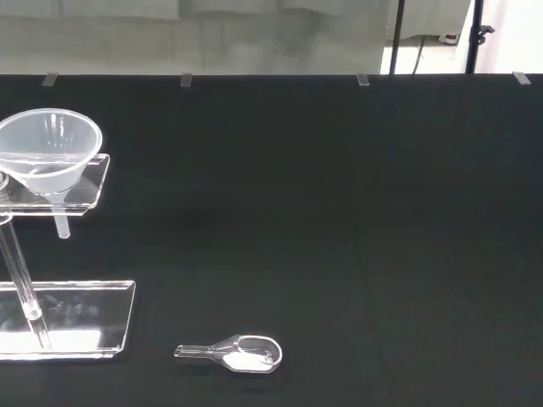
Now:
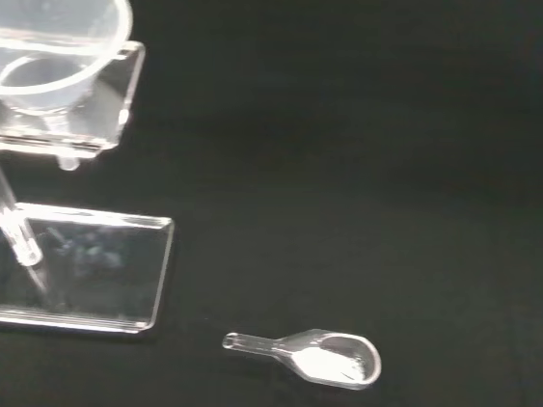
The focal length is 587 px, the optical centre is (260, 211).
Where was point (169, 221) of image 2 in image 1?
[132, 282]
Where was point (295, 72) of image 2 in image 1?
[219, 179]
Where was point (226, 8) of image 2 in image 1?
[167, 142]
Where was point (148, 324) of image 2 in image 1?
[120, 348]
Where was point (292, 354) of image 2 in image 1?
[222, 354]
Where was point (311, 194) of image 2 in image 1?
[233, 256]
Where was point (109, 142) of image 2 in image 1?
[90, 206]
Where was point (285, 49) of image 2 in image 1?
[211, 165]
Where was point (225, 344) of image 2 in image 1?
[175, 354]
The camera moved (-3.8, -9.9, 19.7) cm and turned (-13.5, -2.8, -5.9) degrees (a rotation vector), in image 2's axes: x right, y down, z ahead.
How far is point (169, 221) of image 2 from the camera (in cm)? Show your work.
Match in image 1: (132, 282)
Lens distortion: small
With the camera's turn undone = (132, 282) rotated by (13.5, 2.8, 5.9) degrees = (162, 131)
Disparity in y = 131 - 221 = -90 px
Pixels from centre = 131 - 211 = -80 px
Depth = (focal length * move down - pixels from centre * move ahead) / disparity = (587 * (-9.9) - (-80) * 19.7) / (-90) = (-5811.3 - (-1576)) / (-90) = -4235.3 / (-90) = 47.1 cm
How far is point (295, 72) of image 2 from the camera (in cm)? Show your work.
Match in image 1: (219, 179)
Lens distortion: small
With the camera's turn undone = (219, 179) rotated by (13.5, 2.8, 5.9) degrees = (258, 33)
Disparity in y = 33 - 72 = -39 px
Pixels from centre = 33 - 211 = -178 px
Depth = (focal length * move down - pixels from centre * move ahead) / disparity = (587 * (-9.9) - (-178) * 19.7) / (-39) = (-5811.3 - (-3506.6)) / (-39) = -2304.7 / (-39) = 59.1 cm
